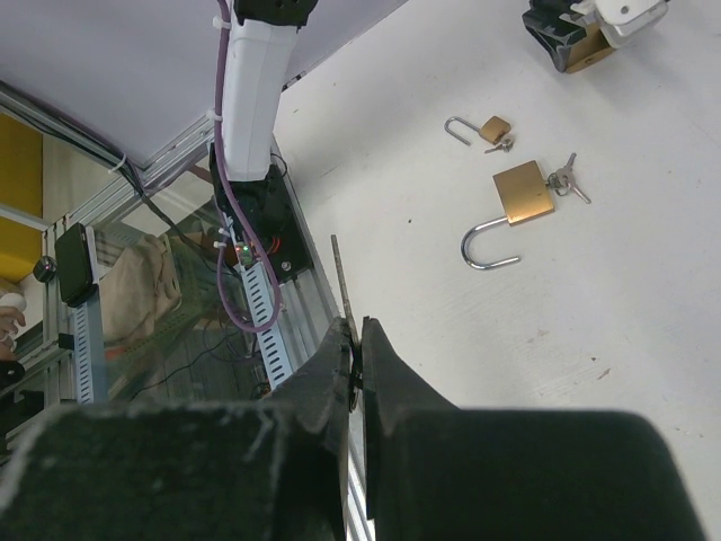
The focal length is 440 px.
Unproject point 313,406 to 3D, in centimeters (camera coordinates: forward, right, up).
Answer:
(7.5, -0.8, -2.3)

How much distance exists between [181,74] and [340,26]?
282 mm

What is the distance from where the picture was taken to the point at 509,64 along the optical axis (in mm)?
571

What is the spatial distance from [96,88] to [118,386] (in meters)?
0.541

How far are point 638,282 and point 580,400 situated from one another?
5.14 inches

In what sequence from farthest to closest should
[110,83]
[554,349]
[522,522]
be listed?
[110,83]
[554,349]
[522,522]

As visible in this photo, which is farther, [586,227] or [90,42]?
[90,42]

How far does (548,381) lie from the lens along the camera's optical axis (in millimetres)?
440

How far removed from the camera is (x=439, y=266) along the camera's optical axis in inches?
20.75

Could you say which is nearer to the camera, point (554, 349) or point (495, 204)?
point (554, 349)

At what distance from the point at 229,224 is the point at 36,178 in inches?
101.06

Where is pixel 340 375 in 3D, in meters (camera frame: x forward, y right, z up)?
(0.093, -0.005, -0.022)

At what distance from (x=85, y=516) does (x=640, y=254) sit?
50.9 cm

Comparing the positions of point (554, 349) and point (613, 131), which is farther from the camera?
point (613, 131)

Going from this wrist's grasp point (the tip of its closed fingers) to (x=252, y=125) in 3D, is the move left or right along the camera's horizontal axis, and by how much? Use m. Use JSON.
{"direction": "left", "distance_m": 0.116}

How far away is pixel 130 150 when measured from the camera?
82.5cm

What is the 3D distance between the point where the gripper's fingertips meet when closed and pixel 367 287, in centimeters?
41.1

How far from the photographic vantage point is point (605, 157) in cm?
48.2

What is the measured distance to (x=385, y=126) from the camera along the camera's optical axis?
627 mm

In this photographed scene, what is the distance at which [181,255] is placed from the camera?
1.044 m

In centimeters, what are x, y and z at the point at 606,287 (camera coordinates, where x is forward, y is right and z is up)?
(44.2, 24.8, -1.5)

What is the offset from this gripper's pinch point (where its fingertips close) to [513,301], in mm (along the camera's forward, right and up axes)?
(329, 166, -13)

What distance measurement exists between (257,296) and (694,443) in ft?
1.719

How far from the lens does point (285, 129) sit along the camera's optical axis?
71.5 centimetres

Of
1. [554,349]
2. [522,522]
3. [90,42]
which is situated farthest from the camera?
[90,42]

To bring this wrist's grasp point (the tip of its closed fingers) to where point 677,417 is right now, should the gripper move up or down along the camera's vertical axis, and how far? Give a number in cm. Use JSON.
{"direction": "down", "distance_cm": 11.0}

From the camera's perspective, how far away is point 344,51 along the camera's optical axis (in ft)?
2.338
